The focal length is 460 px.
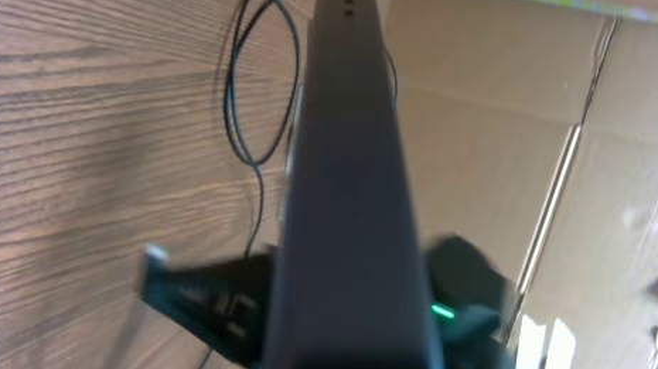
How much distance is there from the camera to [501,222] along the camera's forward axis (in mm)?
983

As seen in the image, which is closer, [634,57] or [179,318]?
[179,318]

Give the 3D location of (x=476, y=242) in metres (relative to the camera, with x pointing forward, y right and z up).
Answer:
(1.007, 0.331, -0.130)

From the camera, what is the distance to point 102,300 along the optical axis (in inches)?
15.14

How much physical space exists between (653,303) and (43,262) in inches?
42.28

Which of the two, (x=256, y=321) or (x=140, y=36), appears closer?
(x=256, y=321)

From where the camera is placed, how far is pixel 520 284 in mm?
988

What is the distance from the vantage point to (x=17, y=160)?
28.6 cm

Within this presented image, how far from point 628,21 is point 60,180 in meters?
0.992

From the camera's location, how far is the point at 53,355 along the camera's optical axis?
34.8 centimetres

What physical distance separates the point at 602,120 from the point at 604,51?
0.135m

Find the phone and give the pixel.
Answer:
(350,207)

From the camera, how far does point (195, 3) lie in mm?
404

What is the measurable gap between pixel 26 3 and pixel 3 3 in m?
0.013

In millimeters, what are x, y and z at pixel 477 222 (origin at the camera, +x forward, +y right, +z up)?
(999, 330, -85)

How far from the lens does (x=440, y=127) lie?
3.280 feet

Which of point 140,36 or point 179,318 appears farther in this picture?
point 140,36

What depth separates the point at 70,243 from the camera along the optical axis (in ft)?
1.105
